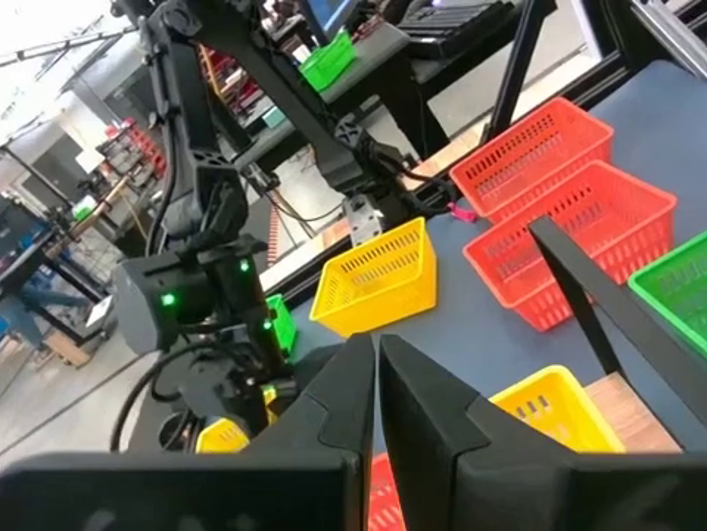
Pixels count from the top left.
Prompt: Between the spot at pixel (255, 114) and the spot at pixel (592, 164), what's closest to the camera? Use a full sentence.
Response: Of the spot at pixel (255, 114) and the spot at pixel (592, 164), the one in front from the camera's view is the spot at pixel (592, 164).

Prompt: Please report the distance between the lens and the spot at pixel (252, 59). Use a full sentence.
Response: From where the picture was taken, the spot at pixel (252, 59) is about 0.520 meters away.

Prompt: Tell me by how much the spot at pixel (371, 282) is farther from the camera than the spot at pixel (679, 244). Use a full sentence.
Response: Behind the spot at pixel (679, 244), at a greater camera distance, sits the spot at pixel (371, 282), by 0.240 meters.

